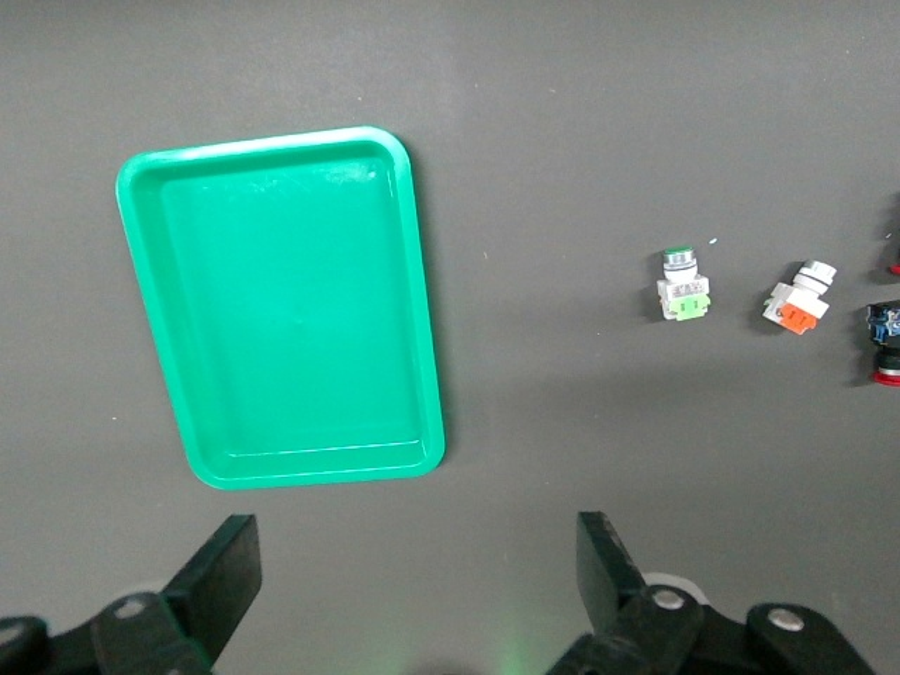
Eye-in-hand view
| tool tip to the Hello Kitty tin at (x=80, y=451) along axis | Not in frame |
